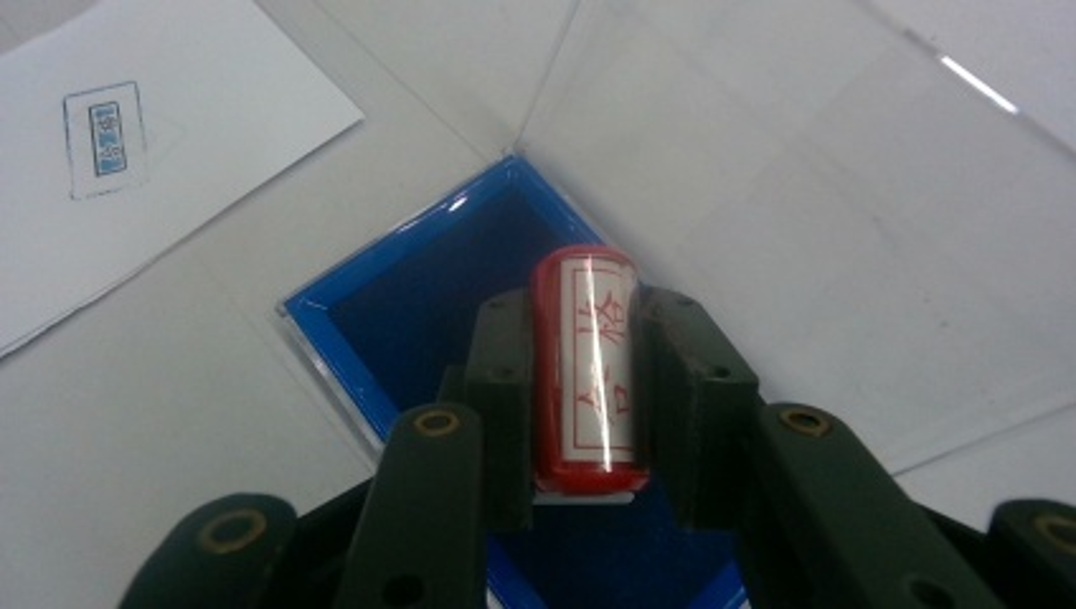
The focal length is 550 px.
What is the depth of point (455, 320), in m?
0.152
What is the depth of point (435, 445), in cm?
6.6
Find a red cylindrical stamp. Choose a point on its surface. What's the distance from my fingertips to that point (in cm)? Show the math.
Where the fingertips would meet: at (580, 336), depth ≈ 11.2 cm
Red cylindrical stamp: at (584, 282), depth ≈ 9.4 cm
Forward = object depth − fingertip depth = 9.4 − 11.2 = -1.8 cm
Right of the fingertips ≈ -0.1 cm
Down from the fingertips ≈ -1.0 cm
Distance = √(forward² + right² + down²) = √((-1.8)² + (-0.1)² + (-1.0)²) = 2.1 cm
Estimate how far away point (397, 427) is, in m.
0.069
